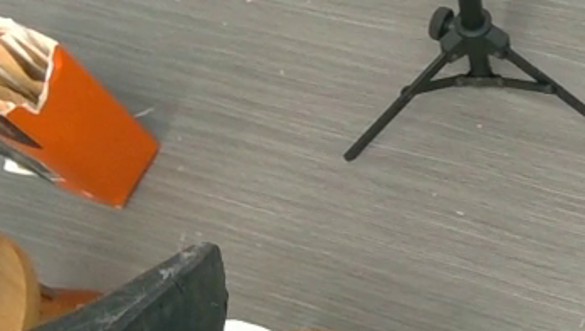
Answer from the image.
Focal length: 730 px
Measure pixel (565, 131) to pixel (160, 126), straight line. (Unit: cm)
29.5

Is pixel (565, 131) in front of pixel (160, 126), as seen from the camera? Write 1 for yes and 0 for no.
1

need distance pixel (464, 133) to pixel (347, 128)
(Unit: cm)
8.4

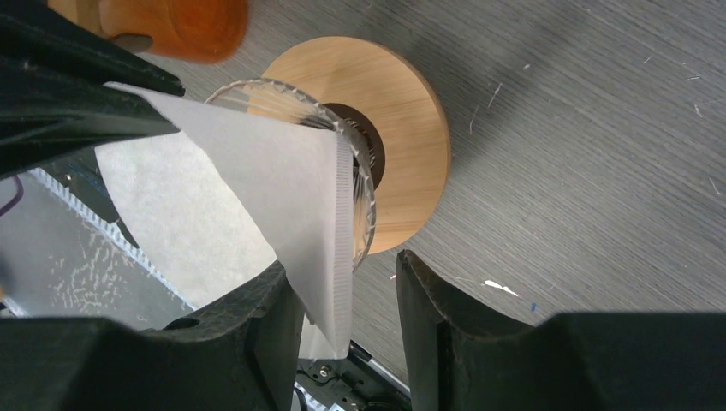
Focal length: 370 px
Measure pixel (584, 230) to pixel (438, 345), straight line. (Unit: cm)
23.4

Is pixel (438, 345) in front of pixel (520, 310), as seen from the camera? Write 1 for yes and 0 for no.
1

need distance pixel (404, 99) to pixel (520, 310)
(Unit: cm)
21.0

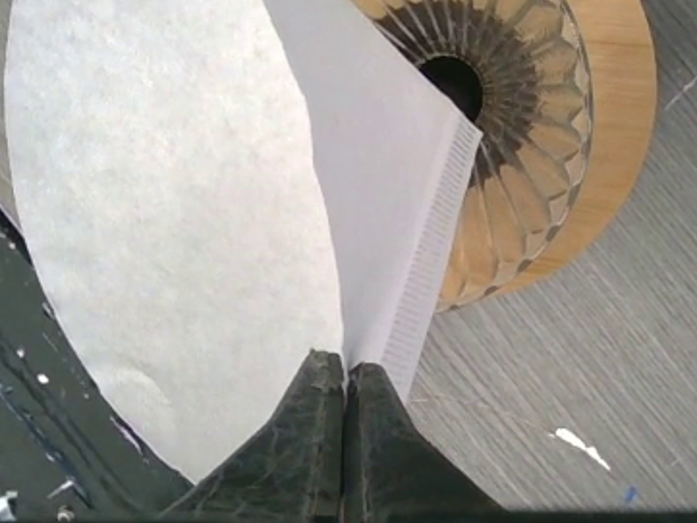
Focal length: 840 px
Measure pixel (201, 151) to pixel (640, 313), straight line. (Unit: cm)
22.8

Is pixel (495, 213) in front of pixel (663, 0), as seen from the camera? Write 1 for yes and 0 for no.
1

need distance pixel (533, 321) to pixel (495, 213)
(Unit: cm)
11.4

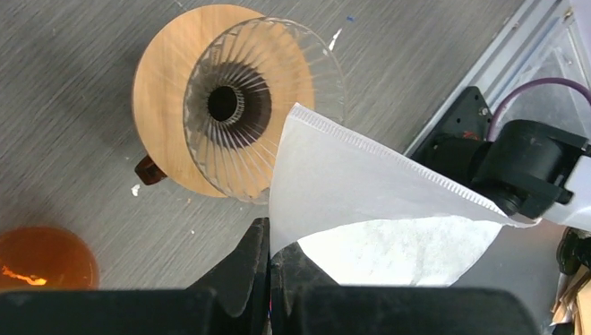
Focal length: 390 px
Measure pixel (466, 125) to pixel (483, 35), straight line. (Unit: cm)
11.3

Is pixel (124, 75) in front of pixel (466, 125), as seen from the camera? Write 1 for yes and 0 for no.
1

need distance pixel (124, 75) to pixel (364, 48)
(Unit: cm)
23.7

